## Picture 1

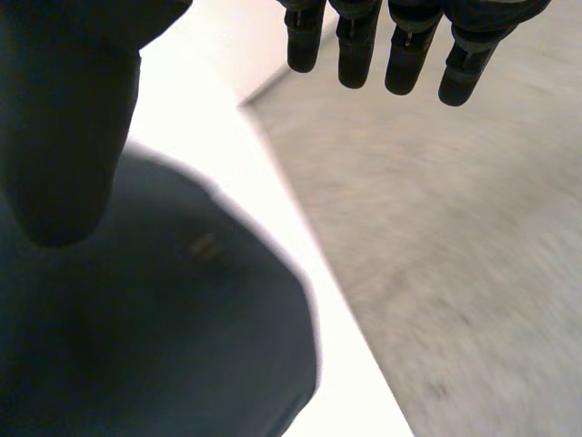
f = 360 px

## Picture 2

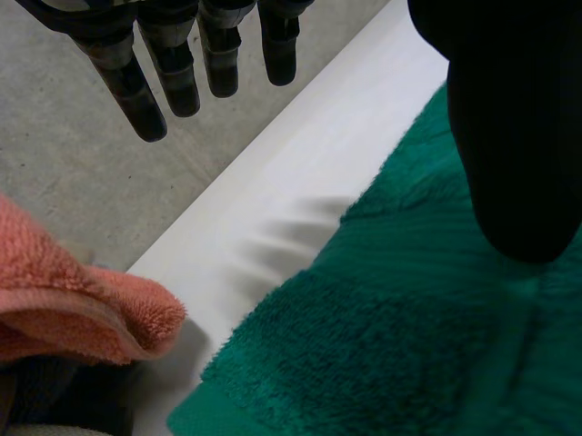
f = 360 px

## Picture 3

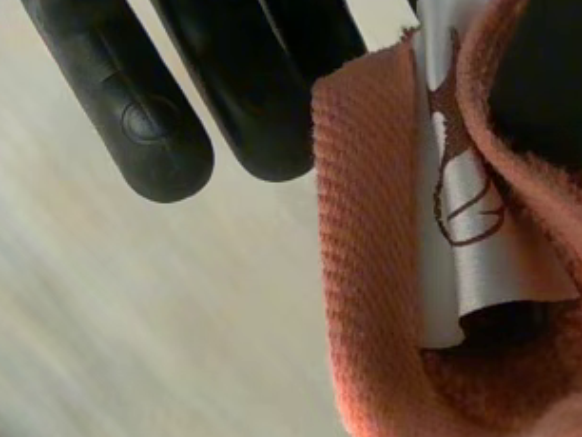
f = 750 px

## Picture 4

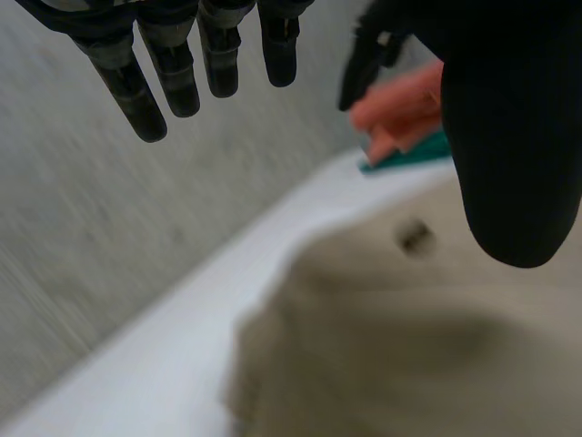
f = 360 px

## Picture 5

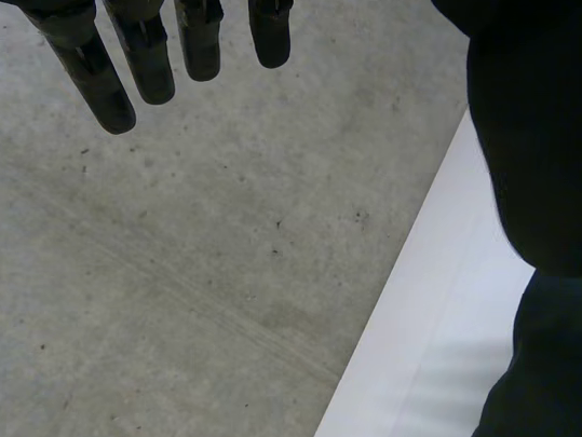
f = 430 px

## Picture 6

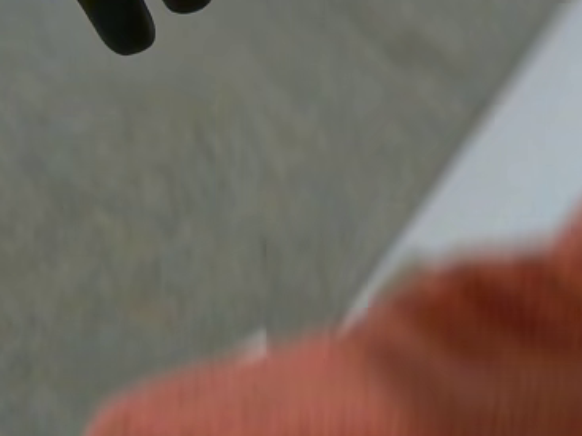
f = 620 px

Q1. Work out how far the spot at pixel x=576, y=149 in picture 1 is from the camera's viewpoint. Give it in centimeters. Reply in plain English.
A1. It's 56.8 cm away.

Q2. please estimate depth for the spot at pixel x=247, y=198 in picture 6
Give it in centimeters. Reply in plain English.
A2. It's about 57.4 cm away.

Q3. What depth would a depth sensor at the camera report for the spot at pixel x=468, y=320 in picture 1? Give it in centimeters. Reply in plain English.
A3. It's roughly 58.0 cm from the lens.

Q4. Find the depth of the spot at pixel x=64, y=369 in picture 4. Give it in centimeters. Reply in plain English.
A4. Roughly 49.7 cm from the viewpoint.

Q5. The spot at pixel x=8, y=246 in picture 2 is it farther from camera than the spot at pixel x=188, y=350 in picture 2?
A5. No.

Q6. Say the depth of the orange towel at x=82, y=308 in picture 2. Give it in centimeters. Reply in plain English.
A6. Looks like 12.1 cm.

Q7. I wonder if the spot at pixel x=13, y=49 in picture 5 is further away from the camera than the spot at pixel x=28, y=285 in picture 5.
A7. Yes.

